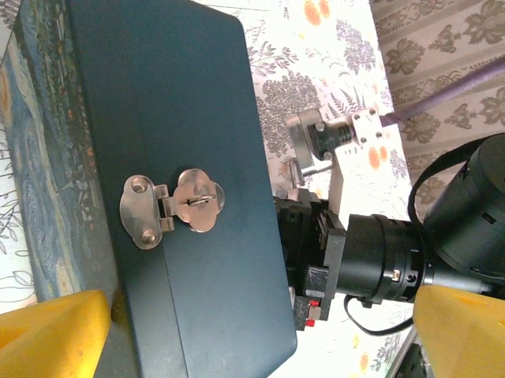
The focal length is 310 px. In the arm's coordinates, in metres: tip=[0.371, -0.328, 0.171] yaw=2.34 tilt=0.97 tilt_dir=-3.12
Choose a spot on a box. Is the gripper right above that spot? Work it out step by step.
Box: at (181, 102)
Spot straight below the gripper: (215, 294)
Offset right in the picture ≈ -0.017 m
Offset up in the picture ≈ 0.068 m
Picture right, in the arm's axes = (cos(yaw), sin(yaw)) = (cos(2.34), sin(2.34)) = (-0.696, 0.718)
Picture up, in the arm's axes = (-sin(yaw), cos(yaw)) = (-0.718, -0.696)
Move = offset right × picture right + offset up × picture up = -0.017 × (-0.696, 0.718) + 0.068 × (-0.718, -0.696) = (-0.037, -0.060) m
Goal = tip + move = (0.371, -0.328) + (-0.037, -0.060) = (0.334, -0.388) m
Distance to move = √((-0.037)² + (-0.060)²) = 0.070 m
Lined up (within 0.02 m)? 0.070 ≥ 0.02, so no
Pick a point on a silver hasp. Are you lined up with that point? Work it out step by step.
Silver hasp: at (170, 206)
Spot straight below the gripper: (215, 294)
Offset right in the picture ≈ -0.021 m
Offset up in the picture ≈ 0.030 m
Picture right, in the arm's axes = (cos(yaw), sin(yaw)) = (cos(2.34), sin(2.34)) = (-0.696, 0.718)
Picture up, in the arm's axes = (-sin(yaw), cos(yaw)) = (-0.718, -0.696)
Move = offset right × picture right + offset up × picture up = -0.021 × (-0.696, 0.718) + 0.030 × (-0.718, -0.696) = (-0.007, -0.036) m
Goal = tip + move = (0.371, -0.328) + (-0.007, -0.036) = (0.364, -0.364) m
Distance to move = √((-0.007)² + (-0.036)²) = 0.037 m
Lined up (within 0.02 m)? 0.037 ≥ 0.02, so no
